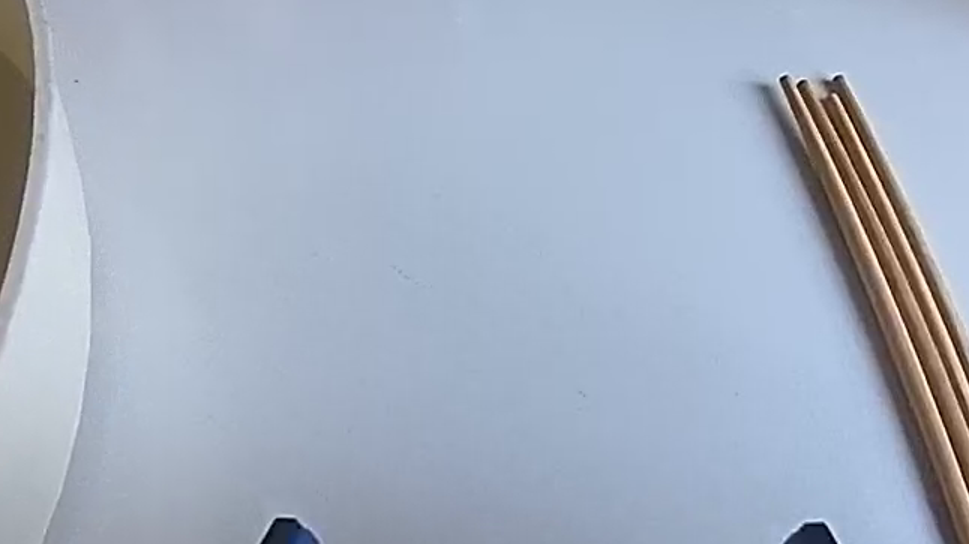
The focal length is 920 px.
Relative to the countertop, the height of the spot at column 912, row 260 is 0 mm.
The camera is 224 mm above the countertop.
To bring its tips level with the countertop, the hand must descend 92 mm.
